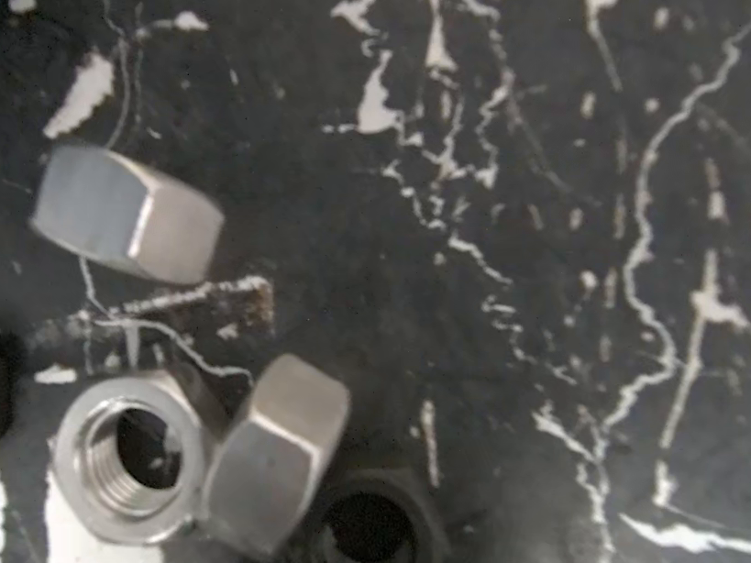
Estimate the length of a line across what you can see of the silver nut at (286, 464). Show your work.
Physical size ≈ 1.3 cm
Opposite edges: (226, 434), (320, 481)
Size in pixels = √((320 - 226)² + (481 - 434)²) = 105 px
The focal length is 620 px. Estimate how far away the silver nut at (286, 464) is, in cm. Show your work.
Depth = focal length × physical size / size in pixels = 620 × 1.3 / 105 = 7.7 cm
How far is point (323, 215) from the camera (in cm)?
9.8
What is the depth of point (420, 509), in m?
0.090
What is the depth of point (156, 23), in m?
0.099
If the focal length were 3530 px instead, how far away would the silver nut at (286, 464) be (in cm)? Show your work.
Depth = focal length × physical size / size in pixels = 3530 × 1.3 / 105 = 43.7 cm
